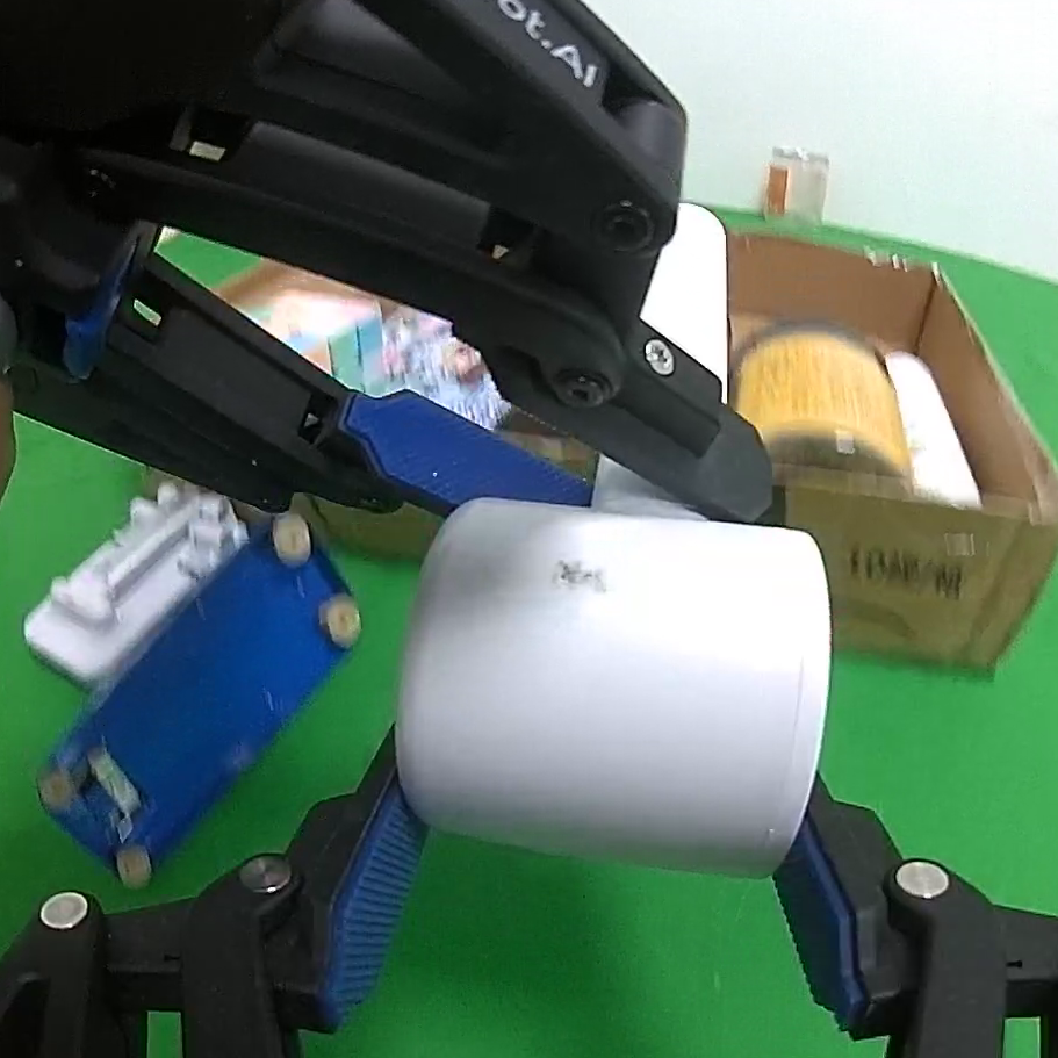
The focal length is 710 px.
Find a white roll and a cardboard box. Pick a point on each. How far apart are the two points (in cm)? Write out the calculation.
White roll: at (609, 683), depth ≈ 9.0 cm
Cardboard box: at (937, 583), depth ≈ 22.1 cm
Gap in the image plane ≈ 11.5 cm
Depth gap = 22.1 − 9.0 = 13.1 cm
Straight-line distance = √(gap in the image plane² + depth gap²) = √(11.5² + 13.1²) = 17.4 cm
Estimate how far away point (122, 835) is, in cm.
15.5
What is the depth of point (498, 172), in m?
0.064
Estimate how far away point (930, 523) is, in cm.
20.7
